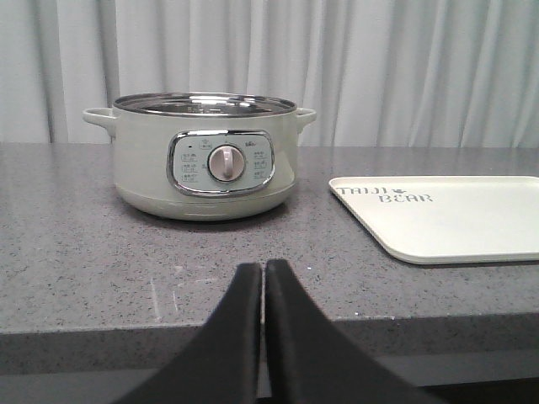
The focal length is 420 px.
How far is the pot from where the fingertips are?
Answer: 32.9 centimetres
